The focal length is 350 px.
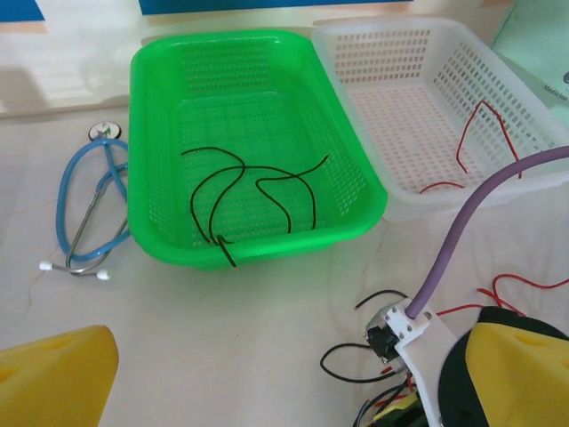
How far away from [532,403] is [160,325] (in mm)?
363

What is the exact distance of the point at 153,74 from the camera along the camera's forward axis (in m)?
0.49

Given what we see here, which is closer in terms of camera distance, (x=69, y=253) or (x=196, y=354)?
(x=196, y=354)

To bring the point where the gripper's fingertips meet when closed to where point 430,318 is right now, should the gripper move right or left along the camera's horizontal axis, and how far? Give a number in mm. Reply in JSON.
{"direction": "right", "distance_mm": 98}

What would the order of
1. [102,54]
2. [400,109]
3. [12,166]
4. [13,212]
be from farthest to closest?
[400,109] > [102,54] > [12,166] > [13,212]

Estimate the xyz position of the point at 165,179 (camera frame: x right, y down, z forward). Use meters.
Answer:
(-0.145, -0.041, 0.424)

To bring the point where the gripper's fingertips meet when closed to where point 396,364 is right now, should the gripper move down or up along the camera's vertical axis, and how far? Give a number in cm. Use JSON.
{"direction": "down", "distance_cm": 6.5}

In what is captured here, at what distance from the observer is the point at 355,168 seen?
1.344ft

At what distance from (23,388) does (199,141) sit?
482mm

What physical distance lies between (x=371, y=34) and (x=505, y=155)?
276mm

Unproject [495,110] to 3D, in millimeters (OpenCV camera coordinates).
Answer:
(308, -149, 506)

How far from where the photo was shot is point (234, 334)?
372mm

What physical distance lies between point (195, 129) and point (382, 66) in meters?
0.34

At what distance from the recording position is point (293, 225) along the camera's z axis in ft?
1.46

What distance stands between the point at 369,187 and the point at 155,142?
264 millimetres

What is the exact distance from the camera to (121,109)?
572 mm

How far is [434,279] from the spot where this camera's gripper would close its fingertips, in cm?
16.8

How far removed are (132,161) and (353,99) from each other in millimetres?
382

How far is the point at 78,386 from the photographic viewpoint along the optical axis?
0.08 metres

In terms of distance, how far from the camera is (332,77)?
1.528ft

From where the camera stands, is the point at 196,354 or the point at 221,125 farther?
the point at 221,125

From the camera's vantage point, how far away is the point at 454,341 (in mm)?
232

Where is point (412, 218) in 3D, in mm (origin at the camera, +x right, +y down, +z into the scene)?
(166, 7, 453)

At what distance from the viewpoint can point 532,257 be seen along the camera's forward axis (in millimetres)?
446

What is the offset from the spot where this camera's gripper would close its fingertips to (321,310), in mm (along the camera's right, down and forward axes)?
(39, 74, 299)

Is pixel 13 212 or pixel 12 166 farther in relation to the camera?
pixel 12 166

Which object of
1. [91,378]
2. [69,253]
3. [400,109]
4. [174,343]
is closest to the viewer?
[91,378]
